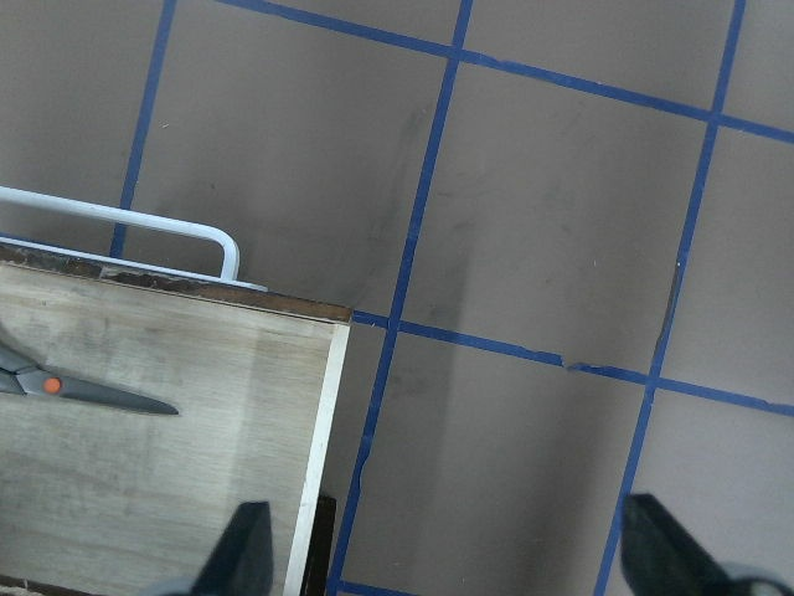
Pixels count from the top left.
lateral gap from the gripper to the scissors at [22, 378]: left: 25.9 centimetres
fingers to the scissors at [22, 378] forward along the gripper's axis: 21.4 centimetres
